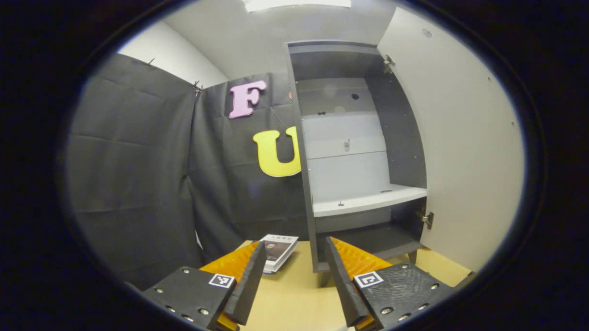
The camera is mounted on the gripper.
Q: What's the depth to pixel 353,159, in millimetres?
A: approximately 655 mm
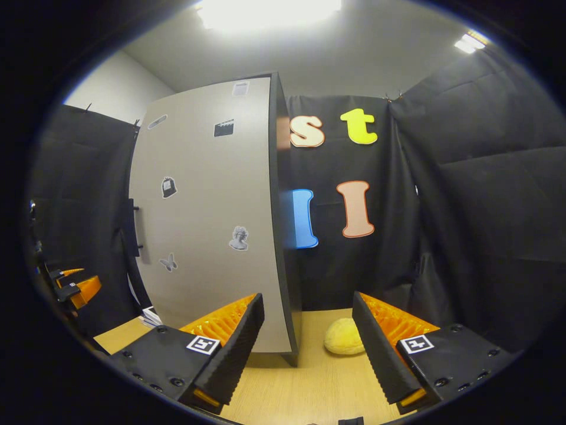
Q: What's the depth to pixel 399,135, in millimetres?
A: approximately 858 mm
